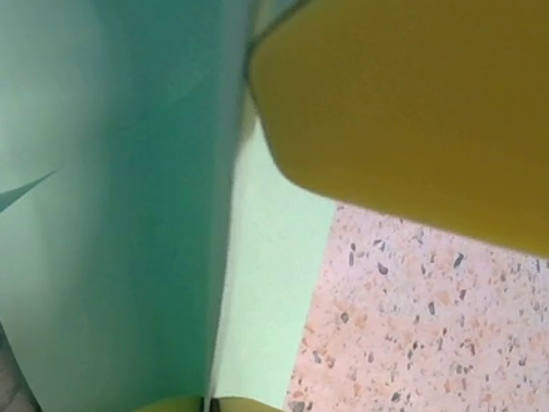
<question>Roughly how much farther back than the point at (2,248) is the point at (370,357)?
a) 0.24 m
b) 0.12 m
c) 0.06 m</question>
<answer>c) 0.06 m</answer>
